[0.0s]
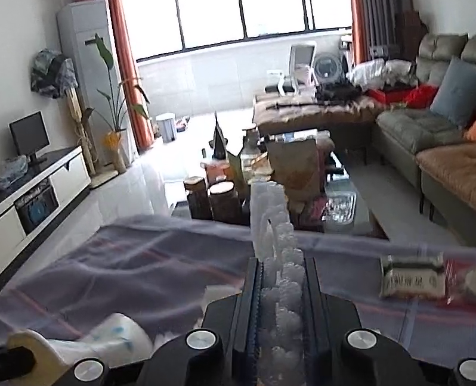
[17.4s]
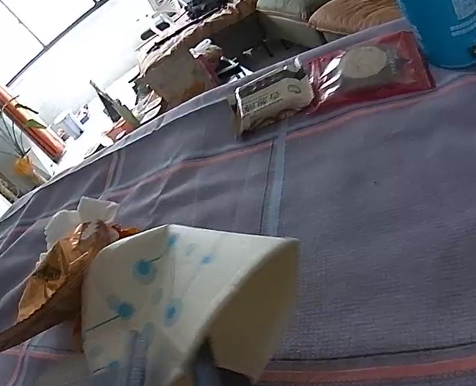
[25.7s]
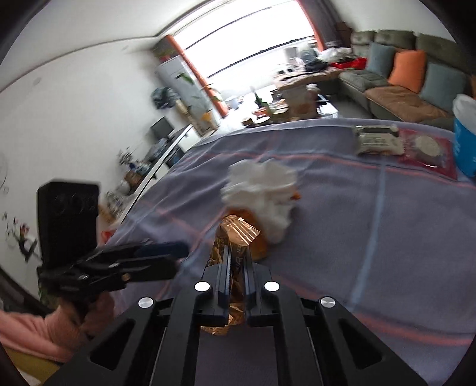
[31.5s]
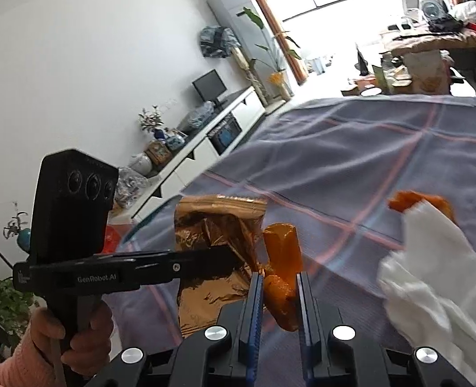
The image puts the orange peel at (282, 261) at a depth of 0.14 meters.
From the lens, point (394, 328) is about 0.12 meters away.
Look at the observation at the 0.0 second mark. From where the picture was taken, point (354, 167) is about 2.35 meters away.
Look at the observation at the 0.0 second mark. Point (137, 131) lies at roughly 3.63 meters from the camera.
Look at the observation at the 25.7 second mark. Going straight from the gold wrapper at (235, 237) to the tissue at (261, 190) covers 0.06 meters.
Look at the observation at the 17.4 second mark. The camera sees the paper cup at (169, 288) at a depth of 0.12 meters.
